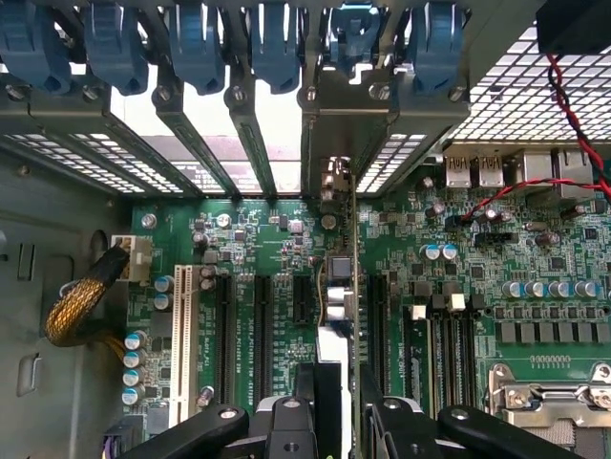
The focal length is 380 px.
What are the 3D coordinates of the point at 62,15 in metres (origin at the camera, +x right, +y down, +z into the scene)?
(-0.060, -0.054, 0.092)

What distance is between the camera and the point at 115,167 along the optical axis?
15.4cm

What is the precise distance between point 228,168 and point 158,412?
0.132 metres

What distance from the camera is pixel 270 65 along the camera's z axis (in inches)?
3.72

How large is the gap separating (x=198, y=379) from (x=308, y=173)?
4.88 inches

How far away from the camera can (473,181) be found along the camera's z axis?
0.204 m

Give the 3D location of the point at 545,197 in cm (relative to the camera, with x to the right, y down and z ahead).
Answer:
(12.9, -2.0, 19.9)

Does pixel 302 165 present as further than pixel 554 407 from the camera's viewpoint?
No

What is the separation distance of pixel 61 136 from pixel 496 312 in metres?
0.217

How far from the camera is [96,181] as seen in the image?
174 mm

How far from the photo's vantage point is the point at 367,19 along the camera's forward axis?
9.1 cm

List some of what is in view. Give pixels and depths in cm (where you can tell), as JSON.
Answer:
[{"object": "braided cable", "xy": [81, 305]}, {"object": "gpu", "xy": [337, 316], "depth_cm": 14.5}, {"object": "blue retaining clips", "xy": [278, 42], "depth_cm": 9.0}]

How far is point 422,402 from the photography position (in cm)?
19.9

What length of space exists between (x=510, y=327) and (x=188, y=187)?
185mm

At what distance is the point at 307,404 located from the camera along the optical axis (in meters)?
0.108

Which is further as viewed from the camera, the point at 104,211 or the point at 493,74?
the point at 104,211

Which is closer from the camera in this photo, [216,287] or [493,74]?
[493,74]

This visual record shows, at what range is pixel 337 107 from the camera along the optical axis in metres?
0.105
